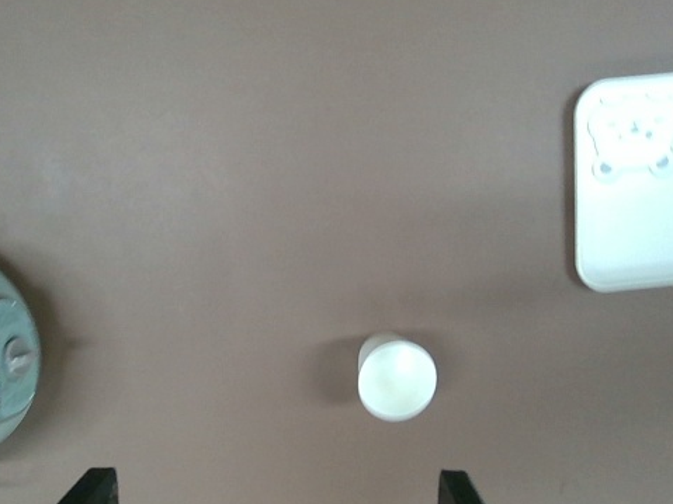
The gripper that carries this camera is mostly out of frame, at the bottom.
Is the gripper currently to the right of the cup at (396,371), so that it must move left? Yes or no? No.
